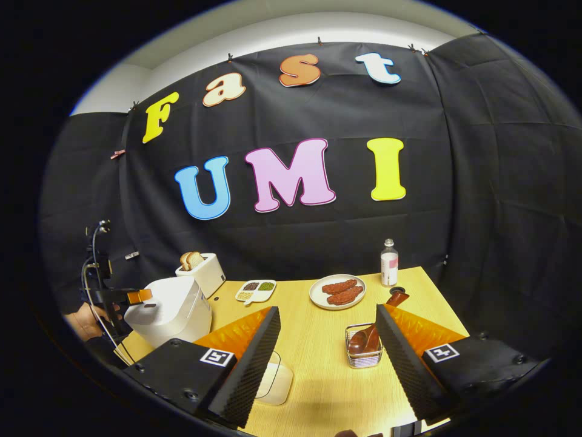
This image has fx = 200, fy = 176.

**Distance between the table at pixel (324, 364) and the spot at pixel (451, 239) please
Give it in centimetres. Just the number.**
87.8

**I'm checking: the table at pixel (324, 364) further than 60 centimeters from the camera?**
no

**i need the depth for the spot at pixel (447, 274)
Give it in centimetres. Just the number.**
73.3

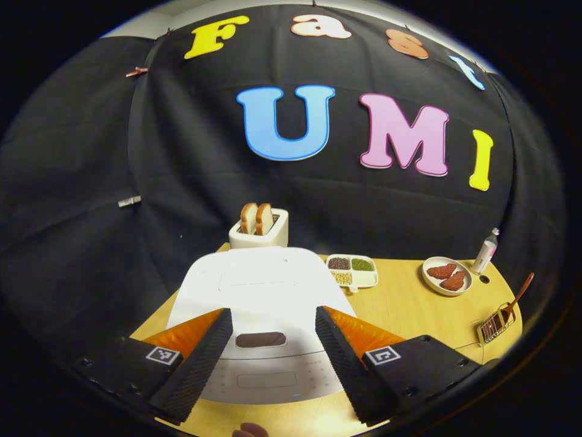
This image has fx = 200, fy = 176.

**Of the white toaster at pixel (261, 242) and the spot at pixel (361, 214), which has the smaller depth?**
white toaster at pixel (261, 242)

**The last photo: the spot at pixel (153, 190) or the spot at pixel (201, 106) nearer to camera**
spot at pixel (201, 106)

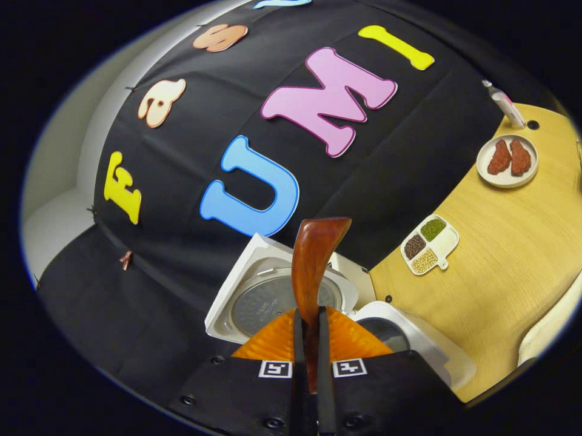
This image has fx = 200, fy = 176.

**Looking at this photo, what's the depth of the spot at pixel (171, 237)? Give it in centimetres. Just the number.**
63.9

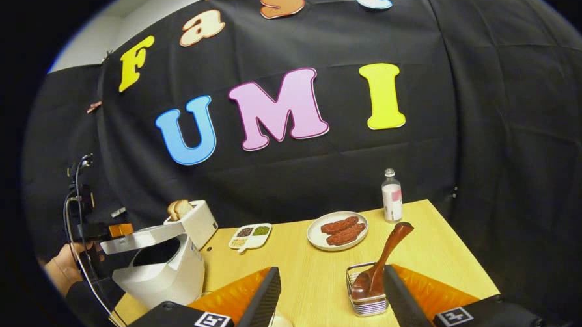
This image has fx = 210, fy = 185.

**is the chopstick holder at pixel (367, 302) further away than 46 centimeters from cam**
no

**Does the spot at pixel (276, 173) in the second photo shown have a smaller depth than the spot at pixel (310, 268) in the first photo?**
yes

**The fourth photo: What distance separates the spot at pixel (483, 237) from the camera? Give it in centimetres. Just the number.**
57.4

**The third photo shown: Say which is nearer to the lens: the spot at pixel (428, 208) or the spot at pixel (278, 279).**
spot at pixel (278, 279)

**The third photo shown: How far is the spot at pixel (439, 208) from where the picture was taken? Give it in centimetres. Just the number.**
44.6

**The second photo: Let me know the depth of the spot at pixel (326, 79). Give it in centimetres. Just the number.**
47.5

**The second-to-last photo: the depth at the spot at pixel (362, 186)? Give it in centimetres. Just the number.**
55.5

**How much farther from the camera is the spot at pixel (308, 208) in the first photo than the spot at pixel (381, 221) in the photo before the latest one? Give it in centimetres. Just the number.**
22.5

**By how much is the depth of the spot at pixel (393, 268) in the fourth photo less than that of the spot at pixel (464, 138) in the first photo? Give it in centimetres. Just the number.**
41.9

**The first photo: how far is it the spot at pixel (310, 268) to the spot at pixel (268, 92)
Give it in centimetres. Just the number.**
96.5

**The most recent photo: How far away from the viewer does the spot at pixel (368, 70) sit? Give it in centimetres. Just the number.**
69.7

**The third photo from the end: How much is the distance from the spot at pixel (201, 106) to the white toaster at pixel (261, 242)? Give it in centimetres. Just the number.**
59.0

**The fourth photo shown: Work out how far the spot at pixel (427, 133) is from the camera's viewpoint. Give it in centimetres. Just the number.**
72.6

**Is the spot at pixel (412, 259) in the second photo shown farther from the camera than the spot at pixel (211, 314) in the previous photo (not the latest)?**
yes

